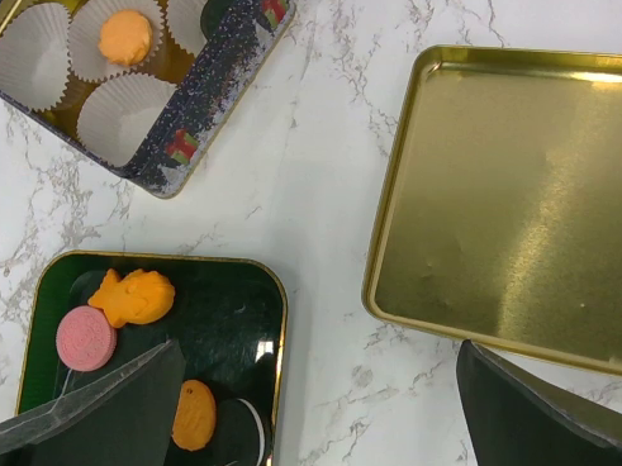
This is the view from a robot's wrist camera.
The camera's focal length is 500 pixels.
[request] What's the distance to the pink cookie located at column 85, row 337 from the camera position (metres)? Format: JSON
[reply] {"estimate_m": 0.335}
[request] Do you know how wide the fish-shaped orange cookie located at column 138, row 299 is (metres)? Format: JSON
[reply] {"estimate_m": 0.033}
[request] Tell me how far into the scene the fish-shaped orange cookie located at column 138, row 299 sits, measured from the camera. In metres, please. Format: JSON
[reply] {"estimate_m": 0.317}
